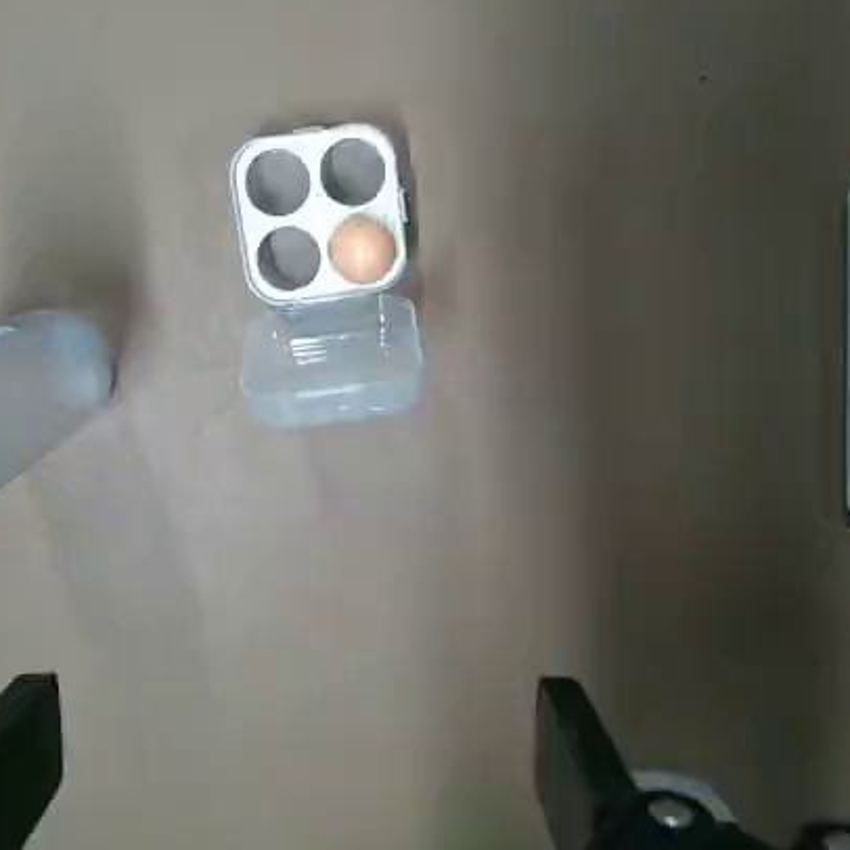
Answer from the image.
**Before I do anything, I need to know how wide the brown egg at x=365, y=252 is. I need it in m. Number only.**
0.040

**How wide is the egg carton at x=298, y=183 where the fingers would close on it (m)? Number only.**
0.105

